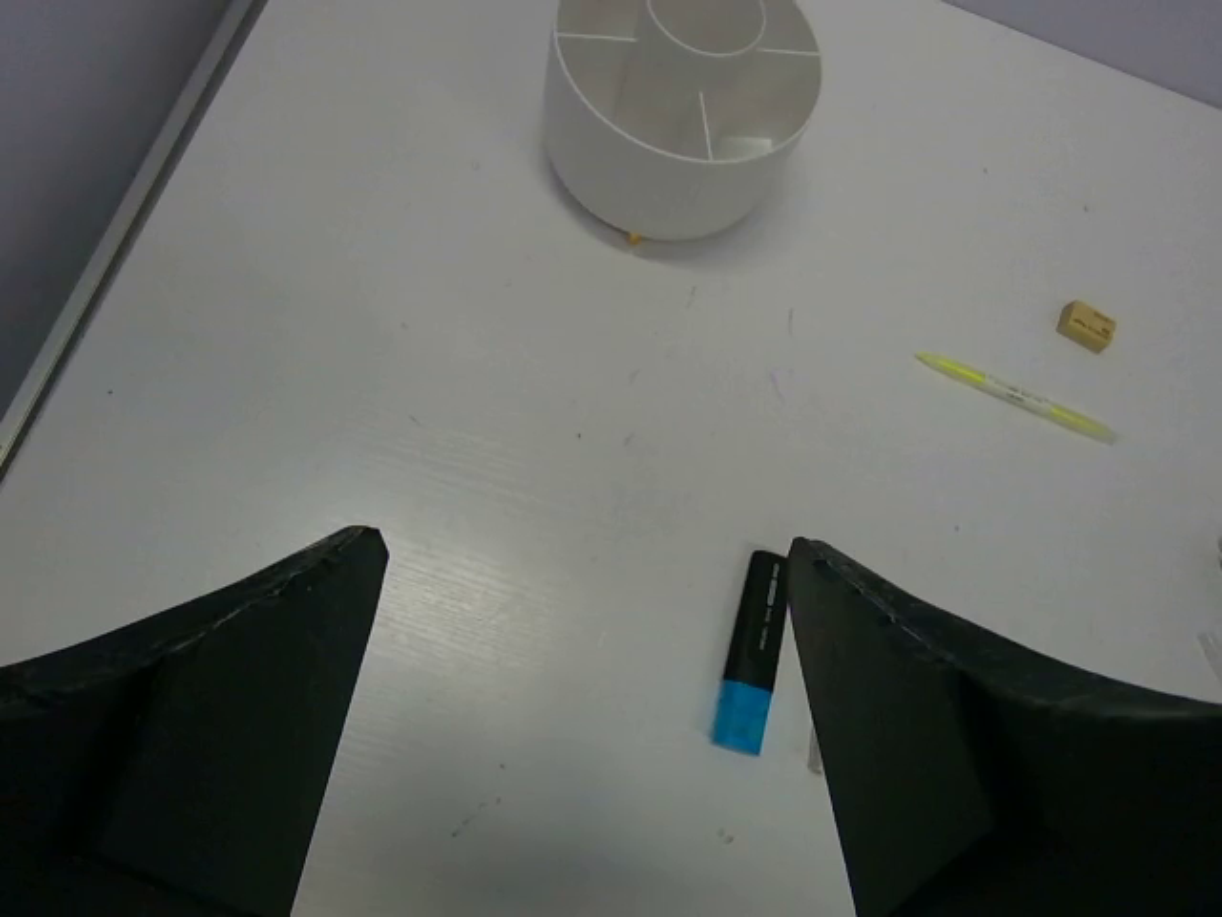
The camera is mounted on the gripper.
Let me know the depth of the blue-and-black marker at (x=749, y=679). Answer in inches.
It's roughly 15 in from the lens.
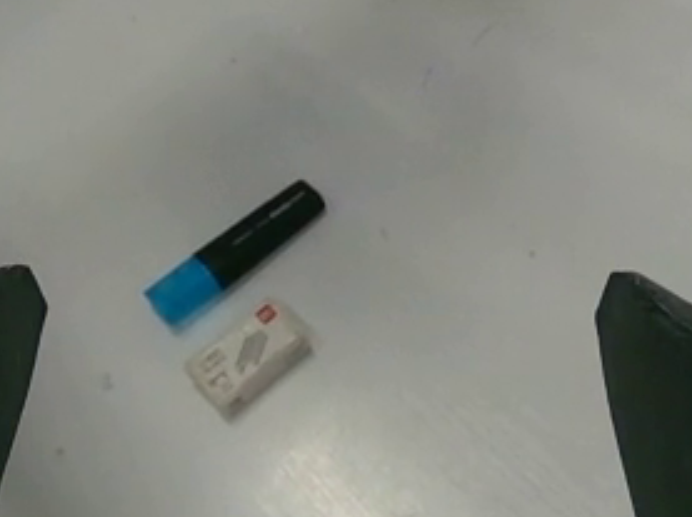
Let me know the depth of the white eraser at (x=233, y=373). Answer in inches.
It's roughly 18 in from the lens.
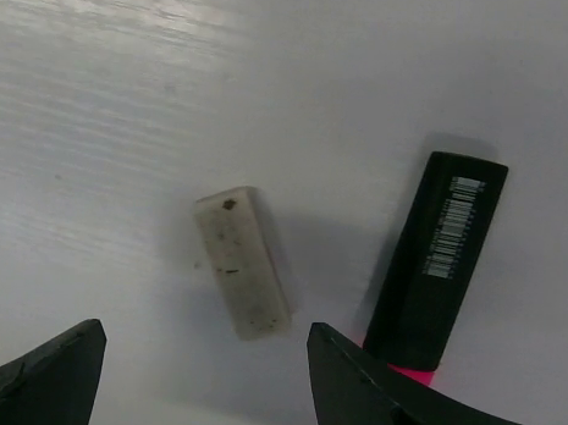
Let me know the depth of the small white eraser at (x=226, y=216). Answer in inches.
It's roughly 6 in from the lens.
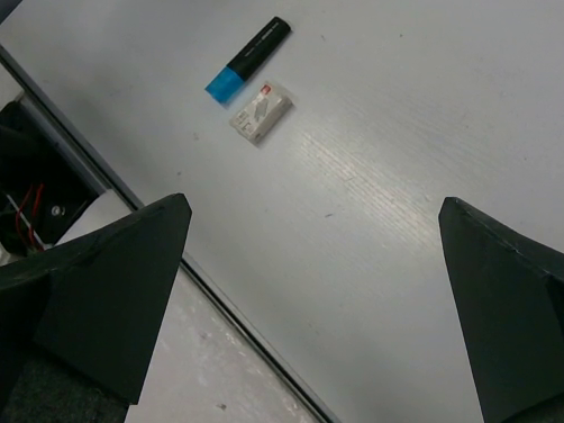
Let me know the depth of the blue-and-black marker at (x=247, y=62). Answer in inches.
It's roughly 17 in from the lens.
